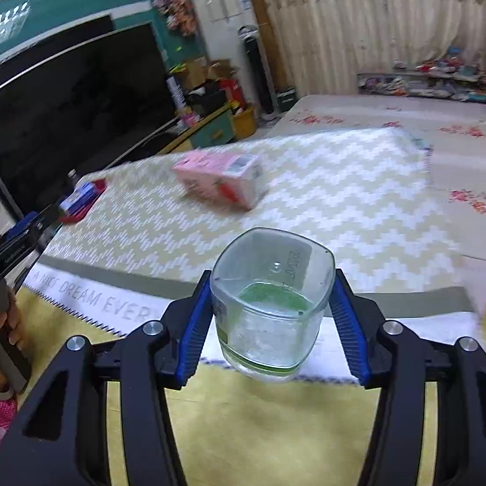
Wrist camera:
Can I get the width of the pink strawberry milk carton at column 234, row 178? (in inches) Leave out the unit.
2.3
